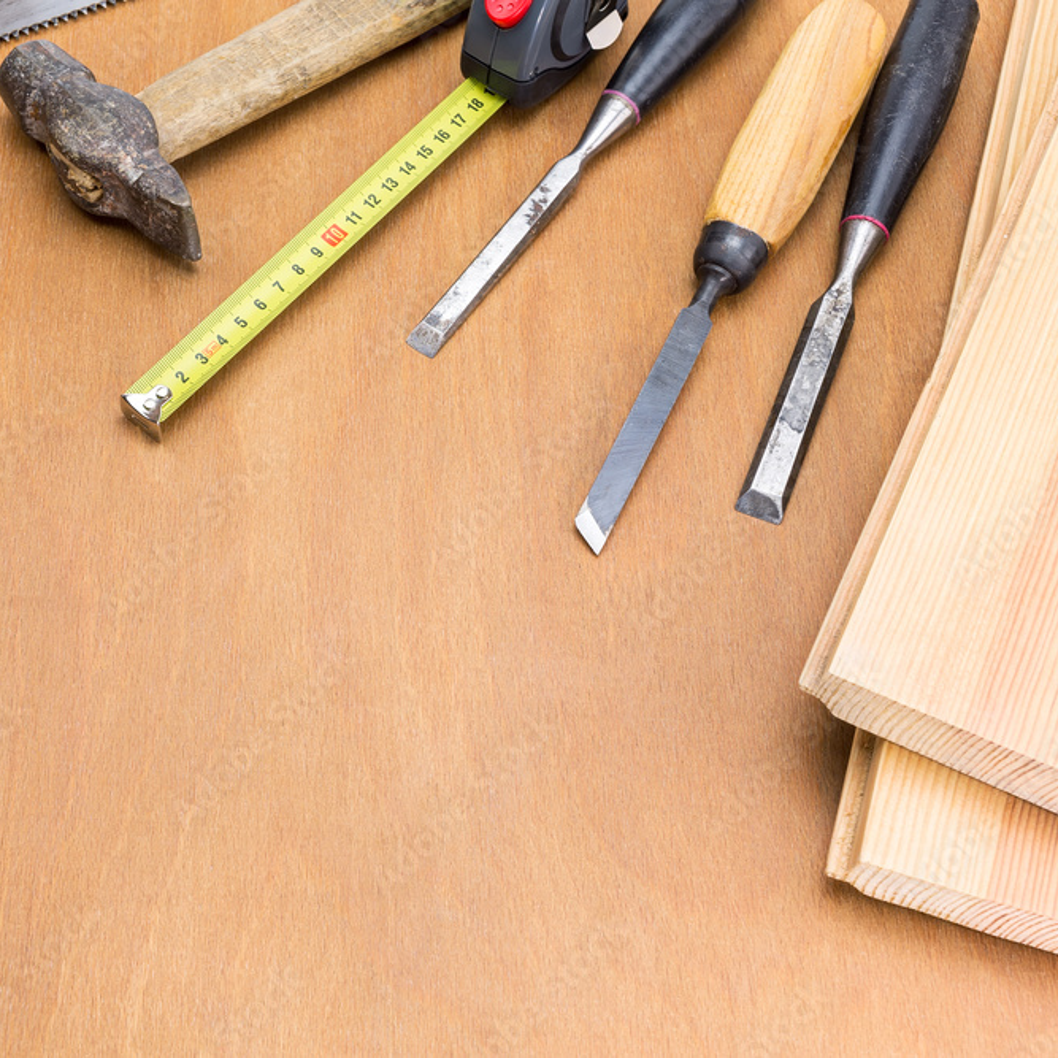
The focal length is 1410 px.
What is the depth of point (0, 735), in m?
0.44
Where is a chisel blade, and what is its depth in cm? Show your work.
Position in the image: (644, 425)
Opposite edges: (587, 540), (708, 299)
Size in the image = √((708 - 587)² + (540 - 299)²) = 270 px
Real size ≈ 9.2 cm
Distance = focal length × real size / size in the image = 1410 × 9.2 / 270 = 48.0 cm
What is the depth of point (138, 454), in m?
0.49
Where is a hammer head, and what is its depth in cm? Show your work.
Position in the image: (99, 145)
Opposite edges: (13, 49), (202, 256)
Size in the image = √((202 - 13)² + (256 - 49)²) = 280 px
Real size ≈ 9.9 cm
Distance = focal length × real size / size in the image = 1410 × 9.9 / 280 = 49.9 cm
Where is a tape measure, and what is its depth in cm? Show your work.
Position in the image: (305, 257)
Opposite edges: (134, 419), (486, 89)
Size in the image = √((486 - 134)² + (419 - 89)²) = 482 px
Real size ≈ 17.4 cm
Distance = focal length × real size / size in the image = 1410 × 17.4 / 482 = 50.9 cm
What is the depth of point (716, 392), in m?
0.50
